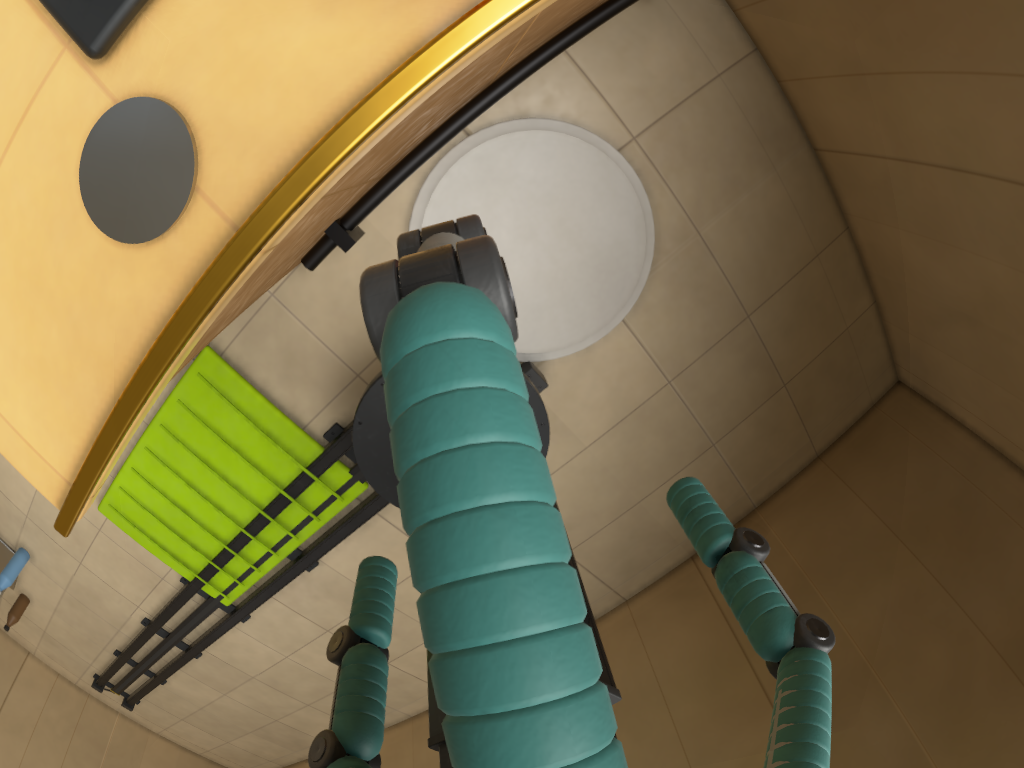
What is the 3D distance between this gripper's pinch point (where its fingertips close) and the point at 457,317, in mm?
126

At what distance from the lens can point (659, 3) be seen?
0.936m

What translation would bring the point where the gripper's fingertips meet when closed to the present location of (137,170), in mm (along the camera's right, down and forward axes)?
(-219, -151, 48)

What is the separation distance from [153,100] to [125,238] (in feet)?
0.280

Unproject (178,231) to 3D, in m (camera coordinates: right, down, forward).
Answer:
(-0.199, -0.091, 0.247)

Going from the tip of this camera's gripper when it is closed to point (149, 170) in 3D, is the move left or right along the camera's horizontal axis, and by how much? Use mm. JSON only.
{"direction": "left", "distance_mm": 210}

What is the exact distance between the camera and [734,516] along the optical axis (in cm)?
167.0

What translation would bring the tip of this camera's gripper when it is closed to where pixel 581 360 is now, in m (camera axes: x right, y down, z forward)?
(0.183, -0.088, 1.145)

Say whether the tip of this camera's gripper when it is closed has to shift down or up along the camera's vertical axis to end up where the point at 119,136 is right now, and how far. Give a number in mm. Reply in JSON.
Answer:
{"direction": "up", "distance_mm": 172}

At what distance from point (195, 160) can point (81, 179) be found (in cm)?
8.8

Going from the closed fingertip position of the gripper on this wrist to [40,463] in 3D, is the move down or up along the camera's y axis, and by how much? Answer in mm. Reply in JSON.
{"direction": "down", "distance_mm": 41}

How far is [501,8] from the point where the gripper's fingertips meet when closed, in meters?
0.221

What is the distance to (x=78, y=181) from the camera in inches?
8.61

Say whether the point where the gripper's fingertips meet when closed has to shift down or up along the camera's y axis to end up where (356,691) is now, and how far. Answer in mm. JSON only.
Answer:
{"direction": "down", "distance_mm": 67}

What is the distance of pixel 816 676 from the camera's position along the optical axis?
0.098m

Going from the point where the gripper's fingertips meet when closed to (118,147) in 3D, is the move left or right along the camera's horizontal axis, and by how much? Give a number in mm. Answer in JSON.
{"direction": "left", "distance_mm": 232}

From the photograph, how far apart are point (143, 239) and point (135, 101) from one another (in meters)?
0.085

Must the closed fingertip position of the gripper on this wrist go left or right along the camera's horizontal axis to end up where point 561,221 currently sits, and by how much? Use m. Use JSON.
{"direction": "right", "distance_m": 0.116}

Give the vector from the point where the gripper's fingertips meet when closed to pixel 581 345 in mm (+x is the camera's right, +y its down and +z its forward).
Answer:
(178, -124, 1105)

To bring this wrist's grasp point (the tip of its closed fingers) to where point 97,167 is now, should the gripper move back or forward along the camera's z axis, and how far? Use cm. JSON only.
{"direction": "forward", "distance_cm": 4.1}
